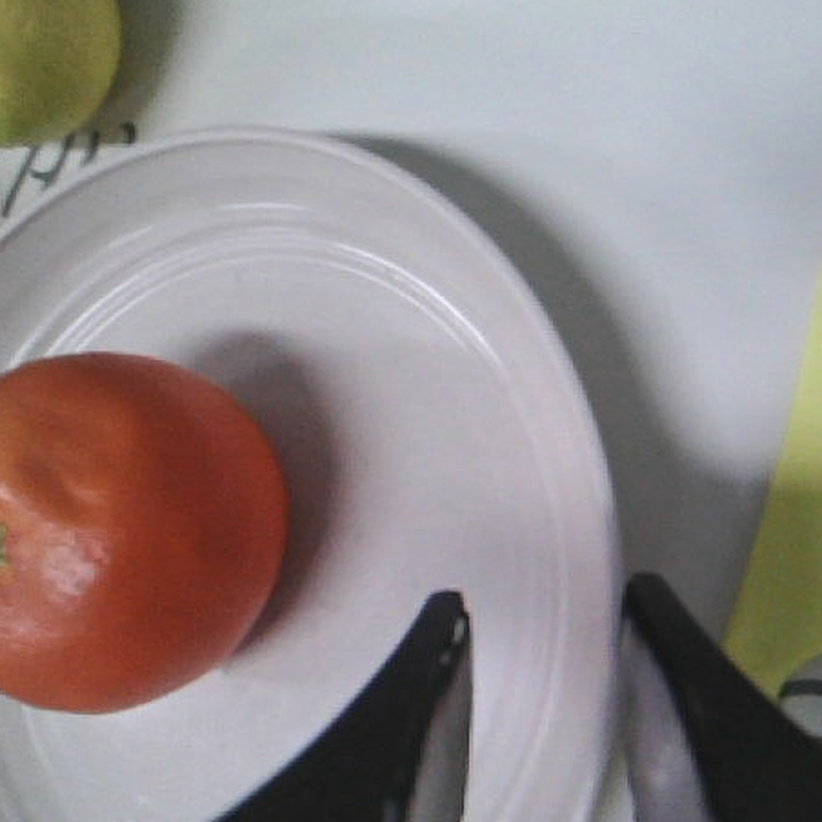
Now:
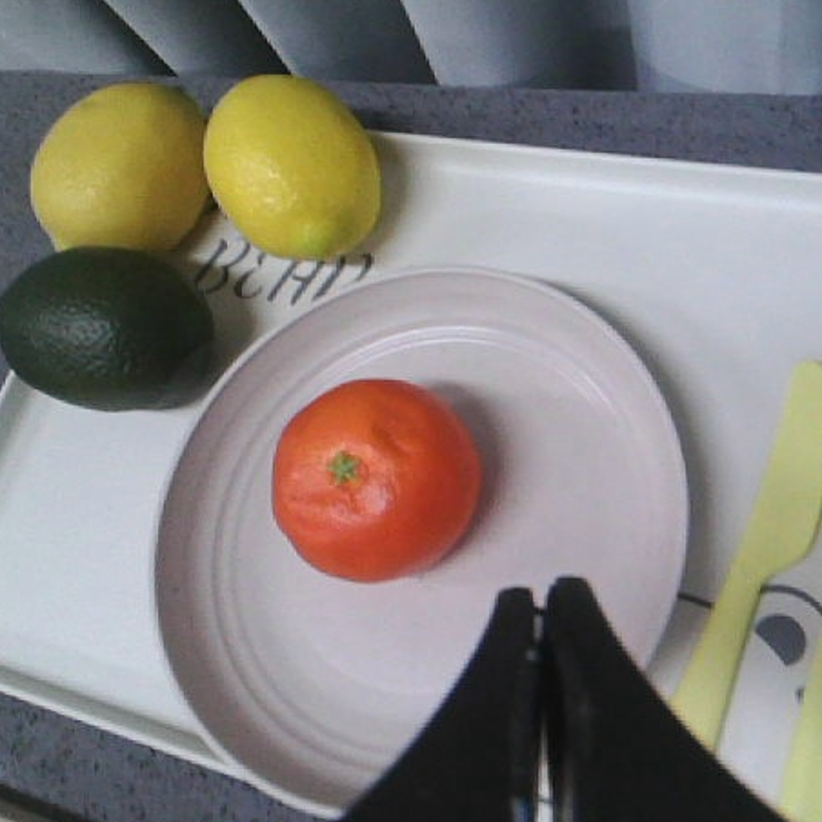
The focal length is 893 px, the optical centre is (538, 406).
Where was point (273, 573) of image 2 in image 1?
hidden
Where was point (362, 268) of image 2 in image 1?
[121, 147]
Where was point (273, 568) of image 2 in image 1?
hidden
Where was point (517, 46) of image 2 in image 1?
out of view
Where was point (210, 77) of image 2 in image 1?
out of view
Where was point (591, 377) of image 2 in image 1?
[470, 305]
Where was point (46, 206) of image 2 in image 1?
out of view
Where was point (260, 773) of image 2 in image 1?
out of view
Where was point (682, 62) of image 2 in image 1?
out of view
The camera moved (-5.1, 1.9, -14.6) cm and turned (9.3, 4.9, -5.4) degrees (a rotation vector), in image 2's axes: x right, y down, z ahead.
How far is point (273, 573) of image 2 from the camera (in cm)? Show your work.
In image 1: hidden, so can't triangulate
Depth: about 34.3 cm
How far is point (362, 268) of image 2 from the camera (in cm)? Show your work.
In image 1: (121, 147)
Lens distortion: small
Without the rotation = (121, 147) rotated by (-9.3, -4.9, 5.4) degrees = (62, 249)
Disparity in x = 62 - 362 = -300 px
Pixels from centre = 62 - 538 = -476 px
Depth = (focal length * move right - pixels from centre * move ahead) / disparity = (893 * (-5.1) - (-476) * (-14.6)) / (-300) = (-4554.3 - 6949.6) / (-300) = -11503.9 / (-300) = 38.3 cm
